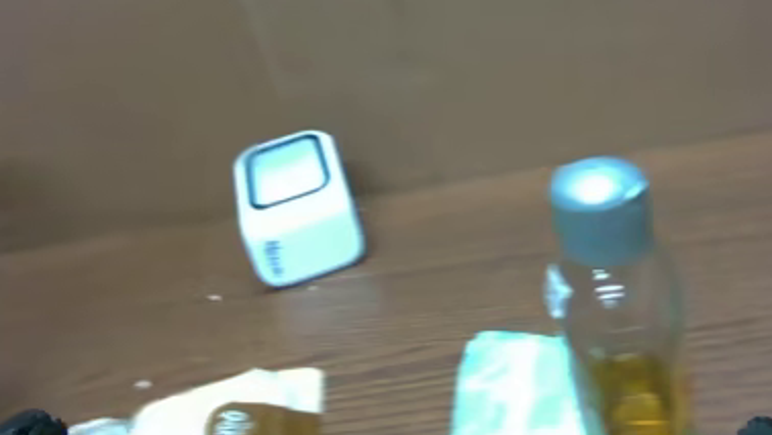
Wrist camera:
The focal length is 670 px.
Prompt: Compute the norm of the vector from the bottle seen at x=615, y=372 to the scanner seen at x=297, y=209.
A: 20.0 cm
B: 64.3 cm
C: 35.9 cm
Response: C

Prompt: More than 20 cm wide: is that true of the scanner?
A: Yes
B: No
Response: B

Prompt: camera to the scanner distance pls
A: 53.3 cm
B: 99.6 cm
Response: A

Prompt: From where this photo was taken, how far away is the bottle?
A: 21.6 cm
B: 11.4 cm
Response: A

